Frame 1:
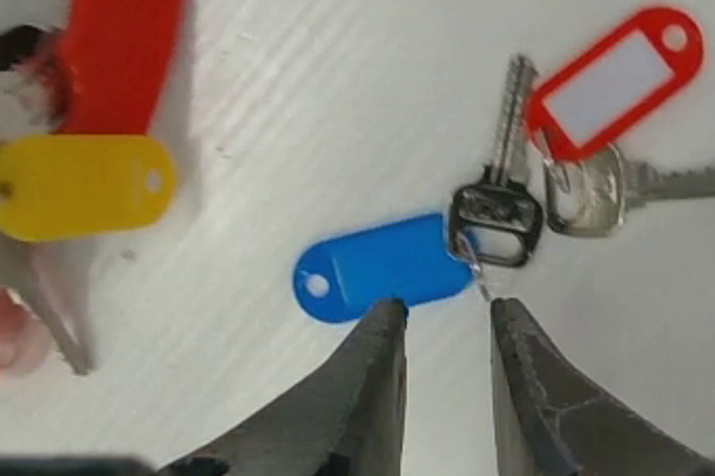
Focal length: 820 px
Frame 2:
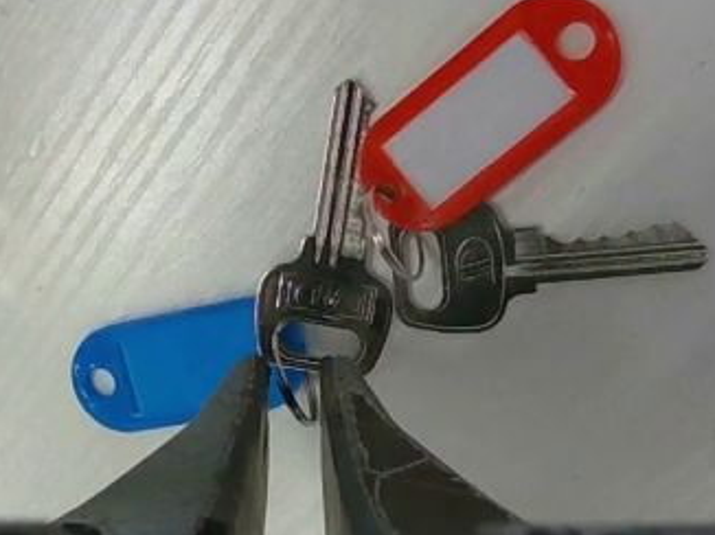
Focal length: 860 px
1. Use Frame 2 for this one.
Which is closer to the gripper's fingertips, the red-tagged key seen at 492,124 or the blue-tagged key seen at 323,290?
The blue-tagged key.
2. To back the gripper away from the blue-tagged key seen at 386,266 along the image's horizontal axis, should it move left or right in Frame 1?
Right.
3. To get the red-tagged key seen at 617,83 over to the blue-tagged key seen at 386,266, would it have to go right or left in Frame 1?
Left.
